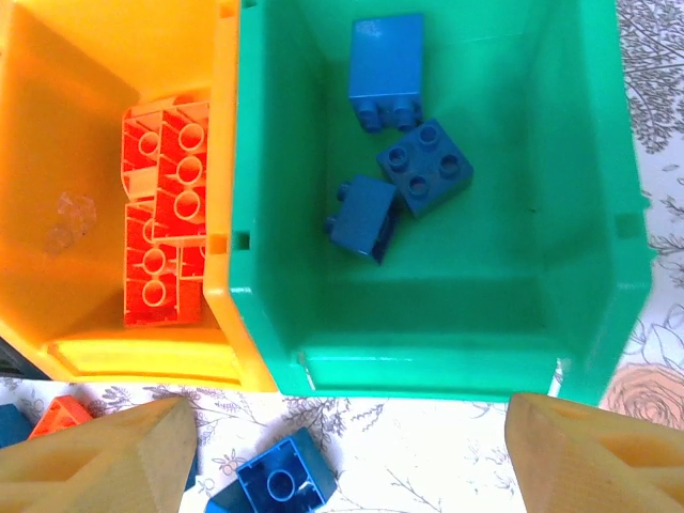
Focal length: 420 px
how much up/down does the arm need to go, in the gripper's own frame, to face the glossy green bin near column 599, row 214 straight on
up by 0.033 meters
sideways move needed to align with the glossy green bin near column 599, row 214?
right by 0.070 meters
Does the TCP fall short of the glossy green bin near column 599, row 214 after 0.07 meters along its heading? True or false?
false
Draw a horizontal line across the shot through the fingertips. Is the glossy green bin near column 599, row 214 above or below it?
above
